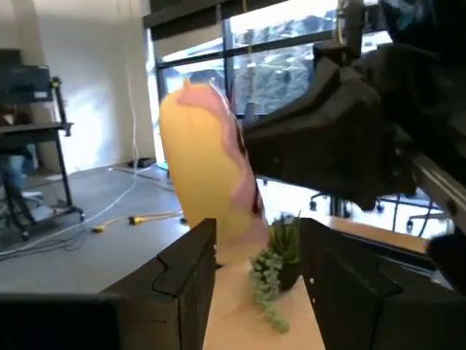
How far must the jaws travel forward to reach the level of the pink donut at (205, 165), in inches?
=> 0.6 inches
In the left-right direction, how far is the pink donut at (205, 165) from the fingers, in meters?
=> left: 0.020 meters
